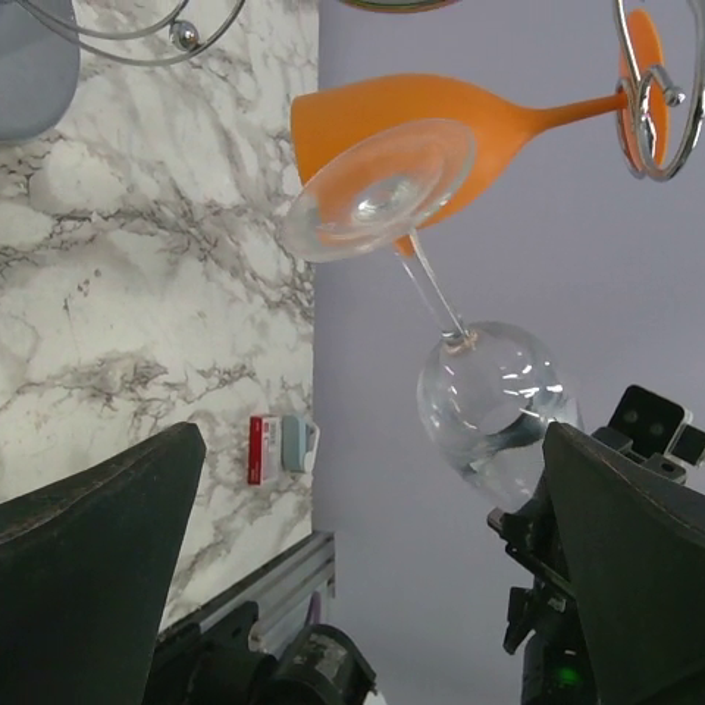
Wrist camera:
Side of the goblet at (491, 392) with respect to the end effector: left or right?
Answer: right
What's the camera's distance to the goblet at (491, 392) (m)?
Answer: 0.239
